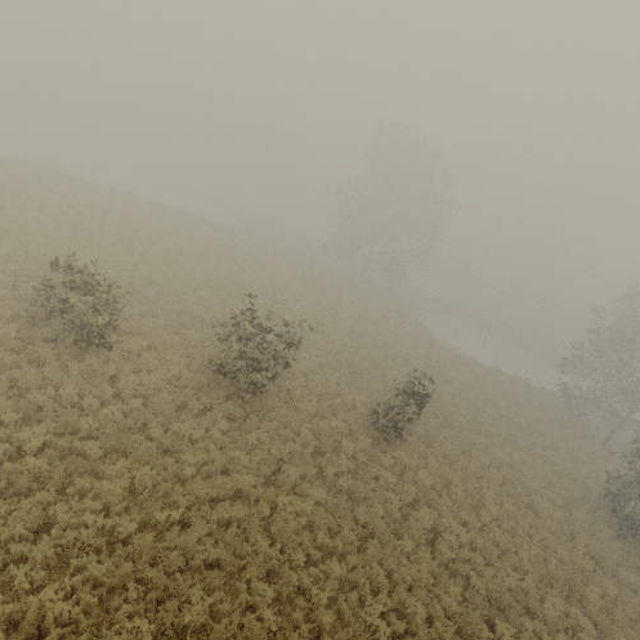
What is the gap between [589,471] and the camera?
25213 mm

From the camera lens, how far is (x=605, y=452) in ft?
100

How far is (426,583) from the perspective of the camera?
38.2 feet

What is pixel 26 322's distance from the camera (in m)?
14.0

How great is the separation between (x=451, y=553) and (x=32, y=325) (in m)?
15.7

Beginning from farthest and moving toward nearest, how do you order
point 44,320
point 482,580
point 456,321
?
point 456,321 > point 44,320 > point 482,580

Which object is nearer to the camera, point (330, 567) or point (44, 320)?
point (330, 567)

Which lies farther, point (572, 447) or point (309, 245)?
point (309, 245)

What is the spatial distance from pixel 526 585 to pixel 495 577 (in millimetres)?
1006

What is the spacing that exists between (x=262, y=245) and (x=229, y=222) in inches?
340

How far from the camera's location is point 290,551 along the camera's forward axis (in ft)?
35.1

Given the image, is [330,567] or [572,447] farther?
[572,447]

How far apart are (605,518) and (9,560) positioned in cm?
2342

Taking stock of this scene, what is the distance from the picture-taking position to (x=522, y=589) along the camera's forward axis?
1343cm

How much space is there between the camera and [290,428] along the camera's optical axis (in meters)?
15.8

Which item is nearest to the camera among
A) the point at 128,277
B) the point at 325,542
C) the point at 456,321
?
the point at 325,542

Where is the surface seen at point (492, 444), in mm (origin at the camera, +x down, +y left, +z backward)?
(6716, -9340, -22046)

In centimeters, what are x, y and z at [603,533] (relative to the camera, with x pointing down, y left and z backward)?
(949, -1262, -1807)

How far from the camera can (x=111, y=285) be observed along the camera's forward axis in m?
14.0

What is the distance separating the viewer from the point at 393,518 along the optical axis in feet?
44.4
